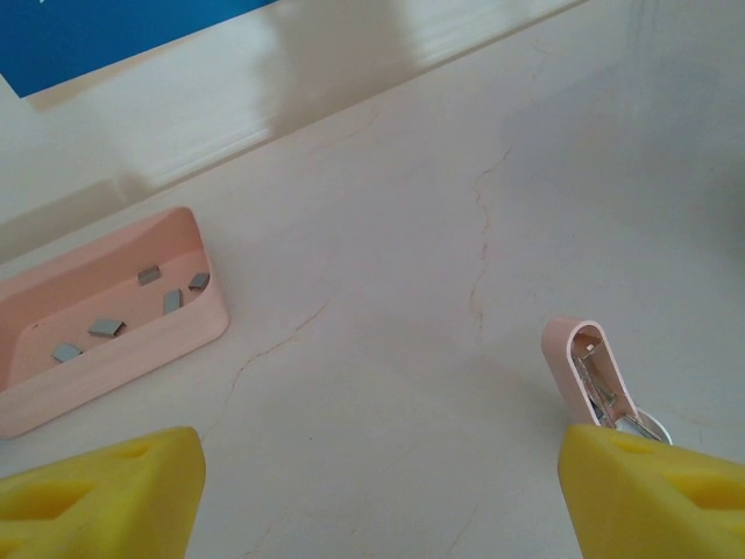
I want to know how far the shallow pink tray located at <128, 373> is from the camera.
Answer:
30.3 cm
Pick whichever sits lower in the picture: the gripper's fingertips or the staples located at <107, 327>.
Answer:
The gripper's fingertips
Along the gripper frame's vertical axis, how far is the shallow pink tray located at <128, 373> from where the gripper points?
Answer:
Down 11.6 cm
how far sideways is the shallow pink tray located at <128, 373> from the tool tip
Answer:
Left 16.6 cm
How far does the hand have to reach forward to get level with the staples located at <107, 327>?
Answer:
22.6 cm
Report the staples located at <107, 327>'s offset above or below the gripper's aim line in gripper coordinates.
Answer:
Down 11.2 cm
